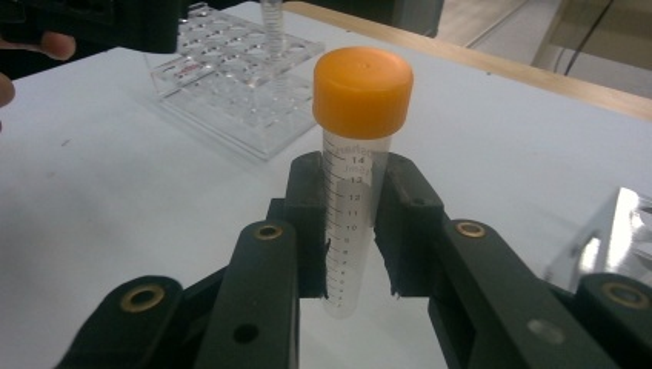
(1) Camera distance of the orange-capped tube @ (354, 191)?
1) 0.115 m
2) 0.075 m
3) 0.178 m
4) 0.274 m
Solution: 2
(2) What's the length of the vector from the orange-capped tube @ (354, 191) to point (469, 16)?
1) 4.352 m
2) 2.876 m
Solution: 2
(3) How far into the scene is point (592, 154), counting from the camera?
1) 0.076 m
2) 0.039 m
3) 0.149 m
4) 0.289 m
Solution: 4
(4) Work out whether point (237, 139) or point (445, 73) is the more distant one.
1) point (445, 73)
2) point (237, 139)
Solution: 1
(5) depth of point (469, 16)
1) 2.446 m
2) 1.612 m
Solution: 1
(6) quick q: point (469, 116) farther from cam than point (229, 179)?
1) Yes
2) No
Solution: 1
